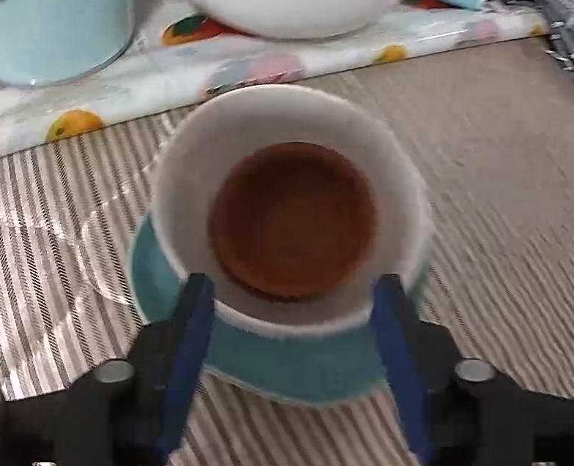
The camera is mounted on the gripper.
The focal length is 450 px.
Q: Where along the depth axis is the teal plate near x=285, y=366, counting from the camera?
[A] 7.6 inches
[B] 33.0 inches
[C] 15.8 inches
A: A
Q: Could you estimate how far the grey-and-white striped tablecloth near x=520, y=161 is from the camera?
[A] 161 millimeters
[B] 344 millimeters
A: B
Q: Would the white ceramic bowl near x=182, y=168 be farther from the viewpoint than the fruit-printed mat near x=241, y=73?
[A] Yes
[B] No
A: B
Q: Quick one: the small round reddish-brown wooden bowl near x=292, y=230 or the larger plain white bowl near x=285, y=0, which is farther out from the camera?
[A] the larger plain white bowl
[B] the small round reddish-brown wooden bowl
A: A
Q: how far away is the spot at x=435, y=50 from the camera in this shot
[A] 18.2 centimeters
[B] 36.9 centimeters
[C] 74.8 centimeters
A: B
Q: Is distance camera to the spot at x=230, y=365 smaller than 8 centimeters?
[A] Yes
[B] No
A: B
